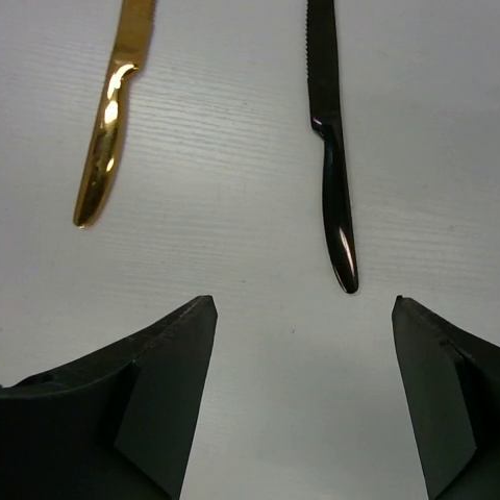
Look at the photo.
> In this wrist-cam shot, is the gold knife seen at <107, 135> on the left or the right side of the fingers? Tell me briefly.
That's left.
